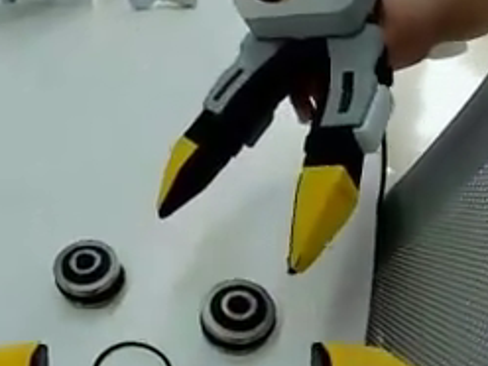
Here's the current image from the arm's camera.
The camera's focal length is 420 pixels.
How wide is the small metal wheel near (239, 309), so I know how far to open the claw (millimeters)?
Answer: 40 mm
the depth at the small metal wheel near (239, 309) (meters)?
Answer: 0.220 m
